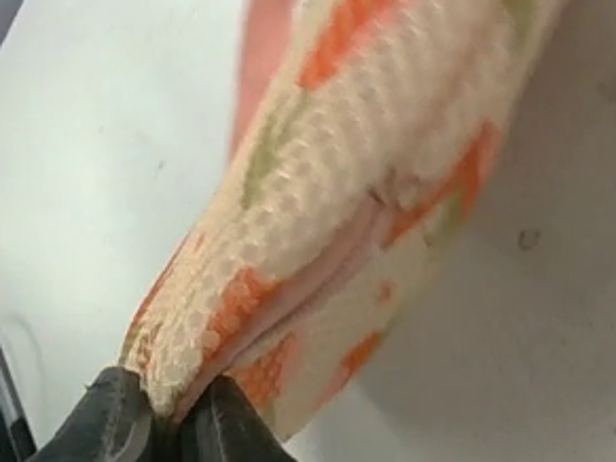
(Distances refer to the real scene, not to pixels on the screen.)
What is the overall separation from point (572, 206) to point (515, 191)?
19 millimetres

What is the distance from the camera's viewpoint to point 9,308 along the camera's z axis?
47.9 cm

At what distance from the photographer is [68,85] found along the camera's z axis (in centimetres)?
48.0

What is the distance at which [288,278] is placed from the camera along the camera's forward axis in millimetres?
122

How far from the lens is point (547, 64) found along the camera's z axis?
280 mm

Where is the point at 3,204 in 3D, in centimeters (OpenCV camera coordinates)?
(-17.4, -1.5, 50.8)

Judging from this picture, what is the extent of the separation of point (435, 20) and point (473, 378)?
16.1 cm

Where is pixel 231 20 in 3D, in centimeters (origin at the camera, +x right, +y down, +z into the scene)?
(-3.3, -8.8, 39.0)

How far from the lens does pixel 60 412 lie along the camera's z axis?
1.388 feet

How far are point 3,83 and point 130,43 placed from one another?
0.136m

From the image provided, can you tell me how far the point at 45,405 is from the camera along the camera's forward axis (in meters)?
0.435

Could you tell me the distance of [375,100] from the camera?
12.8 cm

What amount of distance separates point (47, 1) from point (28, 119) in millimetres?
70

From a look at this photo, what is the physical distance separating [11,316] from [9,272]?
0.027 meters

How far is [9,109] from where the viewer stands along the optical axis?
0.526 meters

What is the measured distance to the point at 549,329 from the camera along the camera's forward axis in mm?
261

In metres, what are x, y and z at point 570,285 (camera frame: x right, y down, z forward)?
(0.070, 0.015, 0.260)
